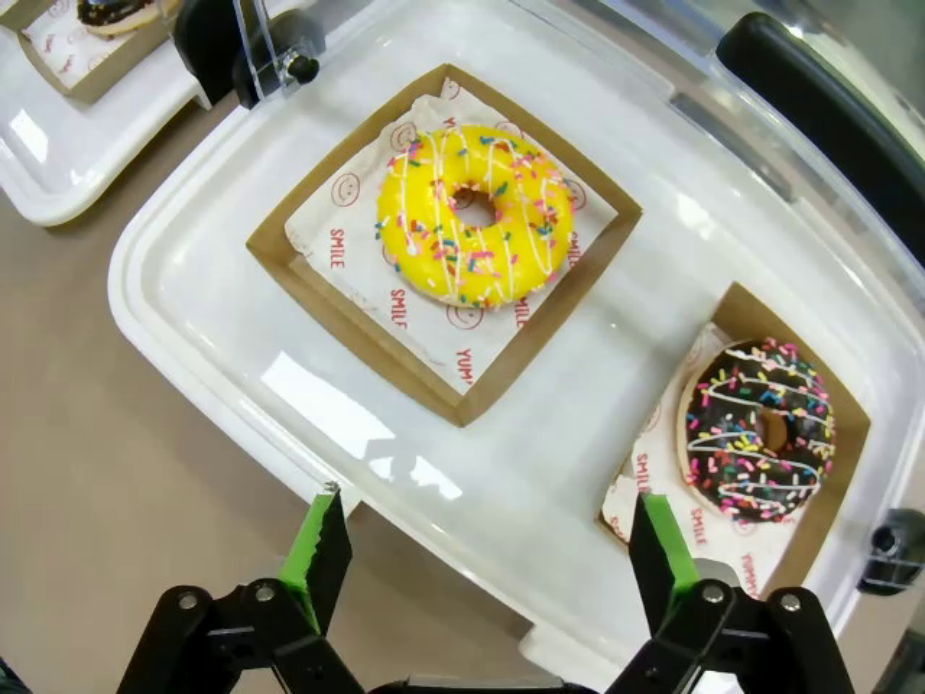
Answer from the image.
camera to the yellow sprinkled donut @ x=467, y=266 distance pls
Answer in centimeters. From where the picture was taken, the yellow sprinkled donut @ x=467, y=266 is about 22.6 cm away.
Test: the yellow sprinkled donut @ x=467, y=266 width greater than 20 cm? no
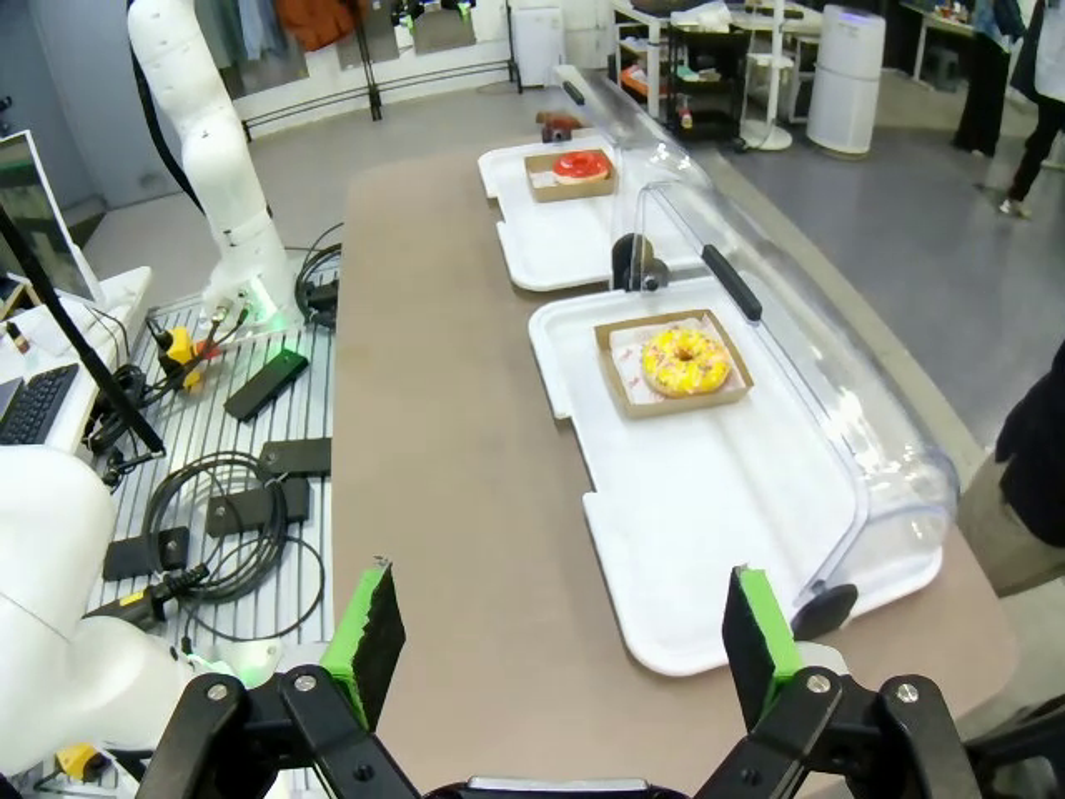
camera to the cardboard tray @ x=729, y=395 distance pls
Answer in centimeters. From where the picture was taken, the cardboard tray @ x=729, y=395 is about 60.1 cm away.
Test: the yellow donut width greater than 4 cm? yes
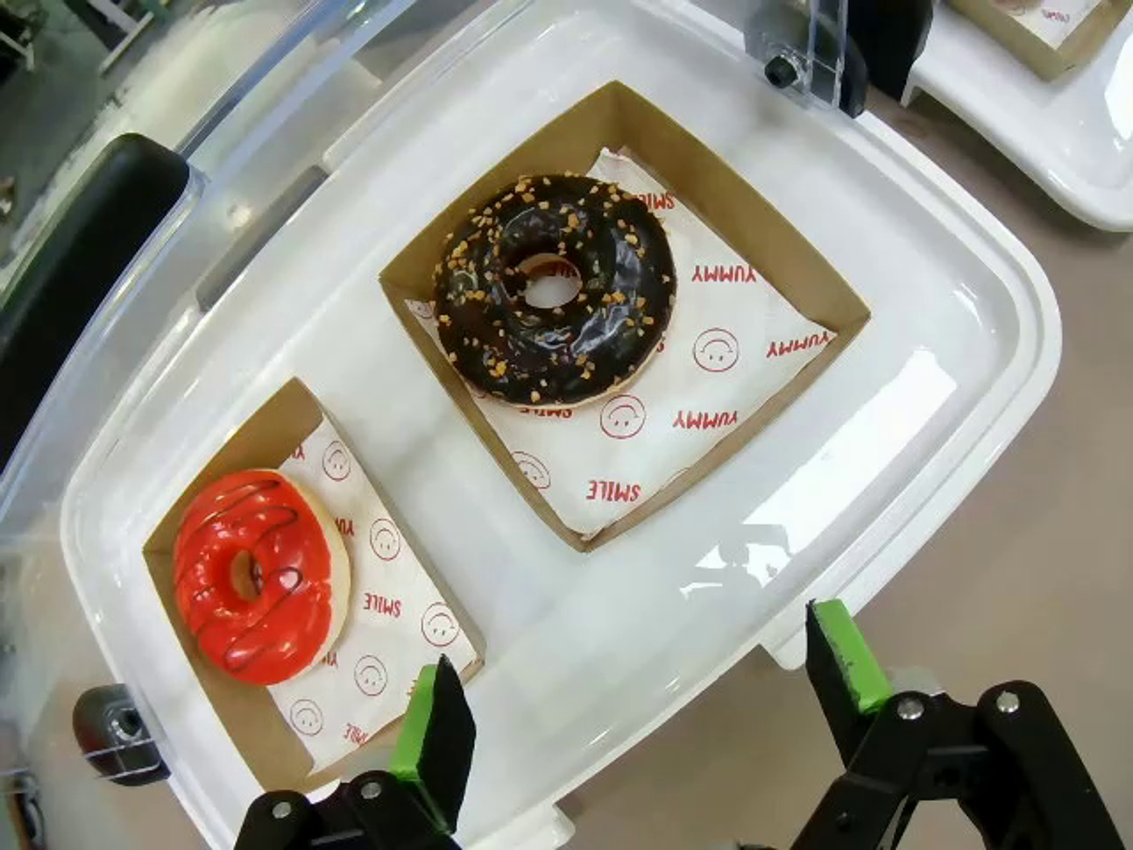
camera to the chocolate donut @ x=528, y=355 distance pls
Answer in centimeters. From where the picture was taken, the chocolate donut @ x=528, y=355 is about 22.4 cm away.
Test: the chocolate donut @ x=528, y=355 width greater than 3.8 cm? yes
